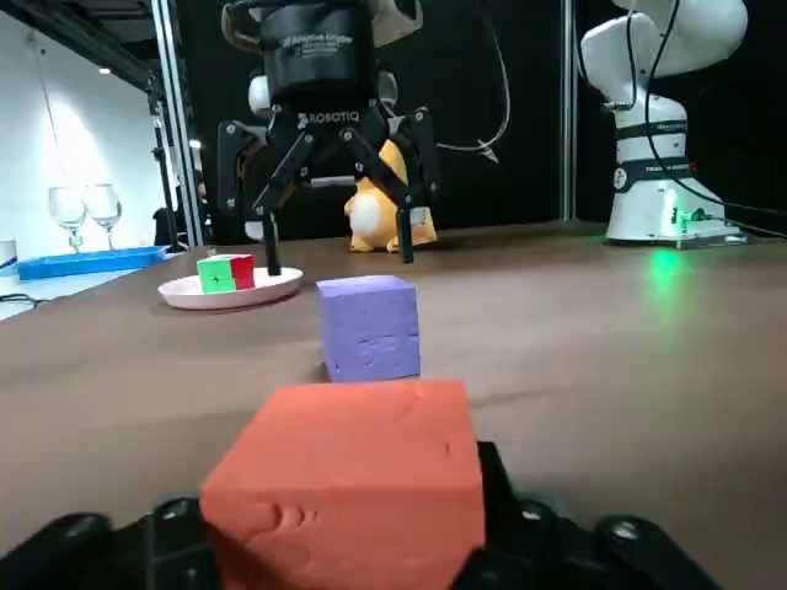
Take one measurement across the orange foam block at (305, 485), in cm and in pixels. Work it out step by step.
True span: about 6.0 cm
Edges: (204, 485), (481, 485)
Apparent span = 481 - 204 = 277 px
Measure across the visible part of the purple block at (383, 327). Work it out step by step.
True span: about 6.1 cm
Edges: (322, 333), (417, 324)
Apparent span = sqrt((417 - 322)^2 + (333 - 324)^2) = 95 px
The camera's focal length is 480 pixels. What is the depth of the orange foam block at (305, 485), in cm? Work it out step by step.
Distance from the camera = focal length * true span / apparent span = 480 * 6.0 / 277 = 10.4 cm
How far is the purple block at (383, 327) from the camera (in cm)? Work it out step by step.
Distance from the camera = focal length * true span / apparent span = 480 * 6.1 / 95 = 30.8 cm
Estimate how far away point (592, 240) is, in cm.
98.2
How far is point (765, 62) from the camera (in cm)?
80.9
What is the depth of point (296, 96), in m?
0.379
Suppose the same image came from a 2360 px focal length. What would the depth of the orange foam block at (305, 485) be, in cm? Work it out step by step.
Distance from the camera = focal length * true span / apparent span = 2360 * 6.0 / 277 = 51.1 cm
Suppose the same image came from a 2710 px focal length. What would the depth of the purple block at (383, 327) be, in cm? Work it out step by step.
Distance from the camera = focal length * true span / apparent span = 2710 * 6.1 / 95 = 174.0 cm
